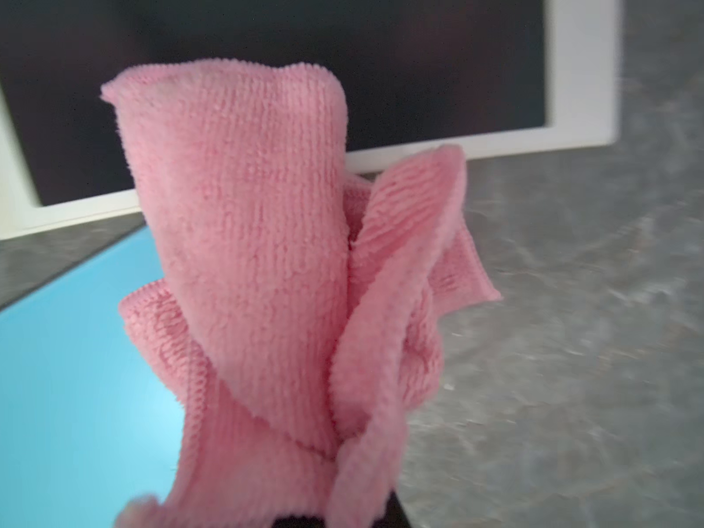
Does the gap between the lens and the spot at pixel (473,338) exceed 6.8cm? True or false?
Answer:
True.
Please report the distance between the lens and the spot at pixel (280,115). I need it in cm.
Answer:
8.2cm.
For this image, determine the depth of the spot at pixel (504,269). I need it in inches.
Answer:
5.3in.
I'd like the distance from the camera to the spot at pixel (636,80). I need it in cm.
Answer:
12.5cm.
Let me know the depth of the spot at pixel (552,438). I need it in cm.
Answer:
15.1cm.
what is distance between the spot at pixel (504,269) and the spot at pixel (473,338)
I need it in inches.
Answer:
1.3in.
